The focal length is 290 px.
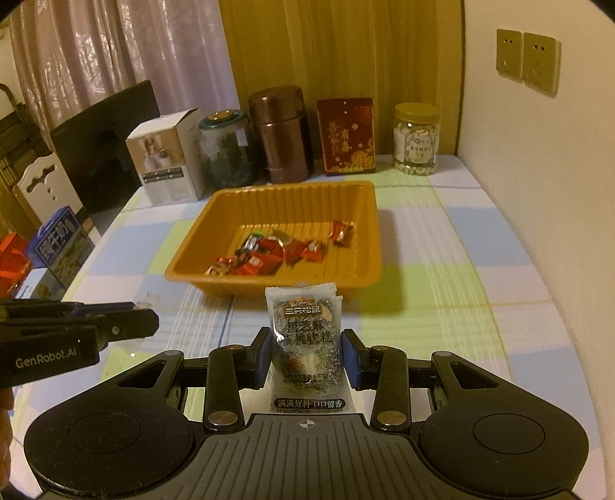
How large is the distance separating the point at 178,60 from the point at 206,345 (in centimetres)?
145.0

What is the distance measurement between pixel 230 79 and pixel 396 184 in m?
1.156

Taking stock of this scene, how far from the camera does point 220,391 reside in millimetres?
68

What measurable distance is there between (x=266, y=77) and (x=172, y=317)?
497 mm

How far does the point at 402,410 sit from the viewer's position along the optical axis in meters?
0.060

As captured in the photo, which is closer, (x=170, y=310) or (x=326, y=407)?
(x=326, y=407)

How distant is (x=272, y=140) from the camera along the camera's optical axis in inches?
20.40

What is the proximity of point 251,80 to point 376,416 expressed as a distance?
638mm

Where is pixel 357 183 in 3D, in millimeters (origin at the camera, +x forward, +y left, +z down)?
(431, -75, -128)

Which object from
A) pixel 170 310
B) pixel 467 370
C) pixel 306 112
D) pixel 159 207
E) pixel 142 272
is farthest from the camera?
pixel 159 207

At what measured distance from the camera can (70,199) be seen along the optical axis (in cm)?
109.0

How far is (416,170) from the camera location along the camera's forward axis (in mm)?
543

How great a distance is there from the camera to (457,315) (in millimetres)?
317

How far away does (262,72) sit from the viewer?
1.631 feet

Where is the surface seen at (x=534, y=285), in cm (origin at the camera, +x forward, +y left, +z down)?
(32.2, -32.5, 2.9)

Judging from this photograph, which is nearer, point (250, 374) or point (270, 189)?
point (250, 374)

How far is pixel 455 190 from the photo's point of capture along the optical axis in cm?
50.1

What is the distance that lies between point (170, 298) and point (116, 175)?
624 millimetres

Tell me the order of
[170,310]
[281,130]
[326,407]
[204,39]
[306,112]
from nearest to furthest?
[326,407] < [170,310] < [281,130] < [306,112] < [204,39]

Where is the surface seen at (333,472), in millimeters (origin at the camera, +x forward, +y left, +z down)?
(42, -4, 37)

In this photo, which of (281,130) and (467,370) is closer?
(467,370)

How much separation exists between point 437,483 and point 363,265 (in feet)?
1.066

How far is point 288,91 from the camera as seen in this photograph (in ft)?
1.533
